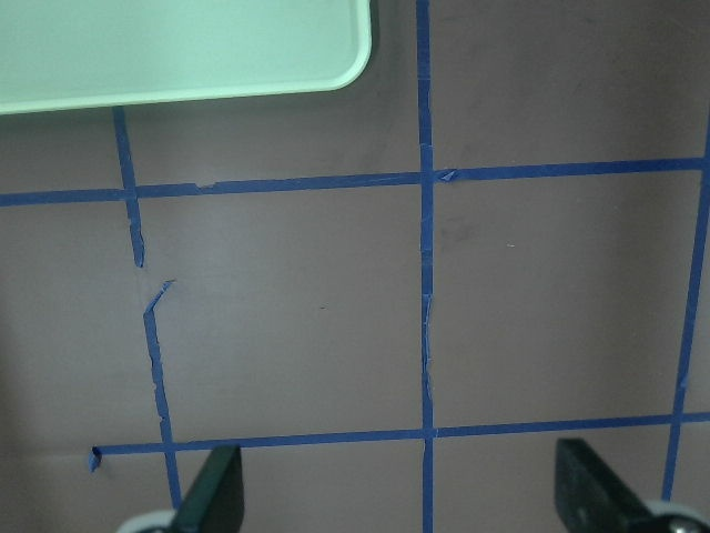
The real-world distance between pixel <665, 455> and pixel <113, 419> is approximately 52.3 cm.
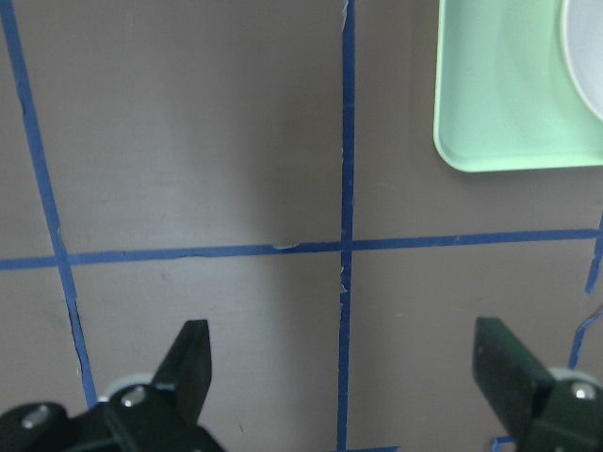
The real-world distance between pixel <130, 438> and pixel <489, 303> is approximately 39.1 cm.
